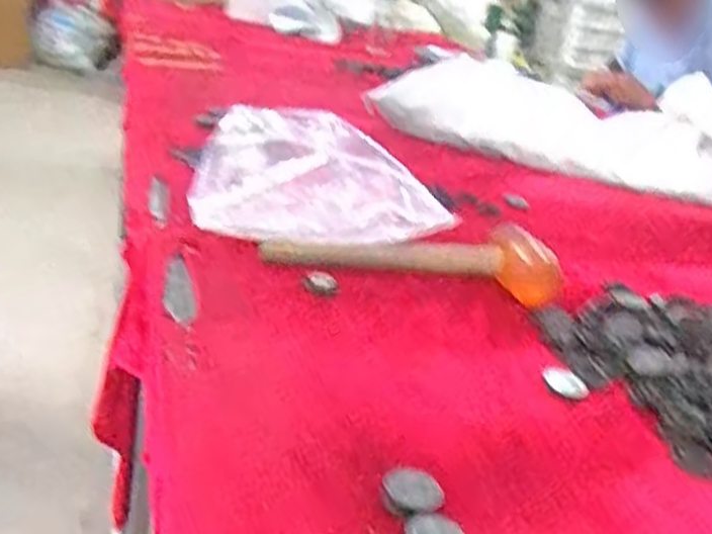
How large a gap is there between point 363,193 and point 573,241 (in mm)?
361

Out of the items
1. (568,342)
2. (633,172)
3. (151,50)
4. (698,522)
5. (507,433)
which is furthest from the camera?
(151,50)

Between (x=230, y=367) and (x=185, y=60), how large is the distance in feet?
3.858

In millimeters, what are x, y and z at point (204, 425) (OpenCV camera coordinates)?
(-158, 166, 822)

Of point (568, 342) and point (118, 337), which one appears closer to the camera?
point (568, 342)

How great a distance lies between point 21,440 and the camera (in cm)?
170.3

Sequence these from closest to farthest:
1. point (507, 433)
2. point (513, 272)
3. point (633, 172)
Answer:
point (507, 433) < point (513, 272) < point (633, 172)

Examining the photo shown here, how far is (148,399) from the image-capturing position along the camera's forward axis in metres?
0.815

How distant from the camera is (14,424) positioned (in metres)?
1.680

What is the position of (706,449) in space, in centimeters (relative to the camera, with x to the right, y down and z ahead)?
(25.8, 13.4, 56.2)

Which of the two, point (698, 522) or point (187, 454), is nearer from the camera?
point (698, 522)

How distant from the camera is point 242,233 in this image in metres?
0.721

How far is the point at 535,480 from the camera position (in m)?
0.530

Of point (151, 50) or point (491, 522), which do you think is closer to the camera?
point (491, 522)

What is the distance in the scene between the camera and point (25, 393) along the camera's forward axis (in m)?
1.702

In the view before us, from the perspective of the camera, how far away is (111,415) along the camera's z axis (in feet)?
2.776

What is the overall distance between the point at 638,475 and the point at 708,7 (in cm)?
201.6

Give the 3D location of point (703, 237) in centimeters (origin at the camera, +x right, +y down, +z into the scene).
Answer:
(50.6, -4.4, 111.4)

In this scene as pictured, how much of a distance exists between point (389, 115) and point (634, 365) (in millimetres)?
830

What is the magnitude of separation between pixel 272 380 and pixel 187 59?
119.3 centimetres

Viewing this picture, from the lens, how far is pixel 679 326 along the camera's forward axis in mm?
731

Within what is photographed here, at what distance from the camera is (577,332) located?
709 millimetres

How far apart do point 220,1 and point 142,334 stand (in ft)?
6.922
